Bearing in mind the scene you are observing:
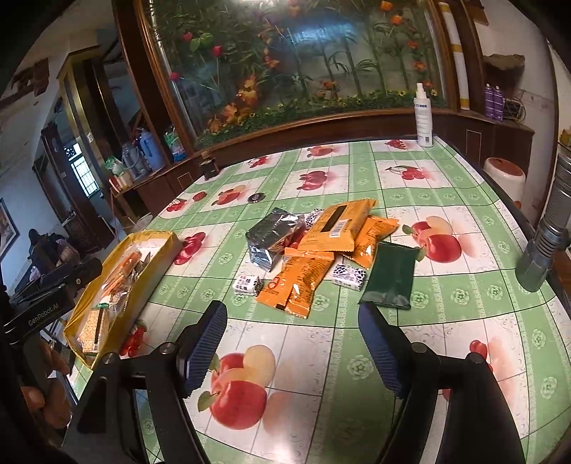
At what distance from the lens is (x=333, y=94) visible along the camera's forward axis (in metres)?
1.048

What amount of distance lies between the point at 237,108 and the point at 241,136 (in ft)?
0.633

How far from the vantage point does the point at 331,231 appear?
0.253 metres

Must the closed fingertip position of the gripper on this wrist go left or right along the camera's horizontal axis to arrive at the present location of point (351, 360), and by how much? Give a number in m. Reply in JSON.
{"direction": "right", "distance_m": 0.051}

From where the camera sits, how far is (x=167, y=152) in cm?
139.6

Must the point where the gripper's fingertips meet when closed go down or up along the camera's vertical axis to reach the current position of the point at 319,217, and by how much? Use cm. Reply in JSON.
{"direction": "up", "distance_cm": 7.6}

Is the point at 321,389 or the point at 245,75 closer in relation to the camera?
the point at 321,389

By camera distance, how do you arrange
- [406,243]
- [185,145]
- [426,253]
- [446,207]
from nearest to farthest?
[426,253]
[406,243]
[446,207]
[185,145]

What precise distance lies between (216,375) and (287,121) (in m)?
1.342

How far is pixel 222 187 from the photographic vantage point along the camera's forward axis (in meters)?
0.573

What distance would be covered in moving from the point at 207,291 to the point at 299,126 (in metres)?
1.160

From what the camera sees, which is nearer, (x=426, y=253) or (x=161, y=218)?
(x=426, y=253)

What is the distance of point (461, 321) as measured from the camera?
153 millimetres

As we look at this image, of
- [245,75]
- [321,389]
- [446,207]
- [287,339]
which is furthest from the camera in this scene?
[245,75]

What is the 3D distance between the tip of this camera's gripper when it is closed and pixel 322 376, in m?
0.086

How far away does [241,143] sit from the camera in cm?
128.0

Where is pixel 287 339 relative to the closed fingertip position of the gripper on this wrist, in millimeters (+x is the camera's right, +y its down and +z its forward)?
(-5, 54, 71)

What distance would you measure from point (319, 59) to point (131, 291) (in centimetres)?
138.0

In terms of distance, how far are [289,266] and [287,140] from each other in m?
1.180

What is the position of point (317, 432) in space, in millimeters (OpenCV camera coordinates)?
(20, 146, 125)

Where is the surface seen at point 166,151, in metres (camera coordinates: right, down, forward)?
(-0.966, -0.731, 1.390)

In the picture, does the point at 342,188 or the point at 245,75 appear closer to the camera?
the point at 342,188

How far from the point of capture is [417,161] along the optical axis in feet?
1.338

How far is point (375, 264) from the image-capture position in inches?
9.03

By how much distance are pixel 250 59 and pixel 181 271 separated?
1308 mm

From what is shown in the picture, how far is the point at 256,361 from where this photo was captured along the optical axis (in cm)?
18.8

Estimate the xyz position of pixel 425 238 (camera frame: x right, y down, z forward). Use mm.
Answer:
(171, -10, 244)
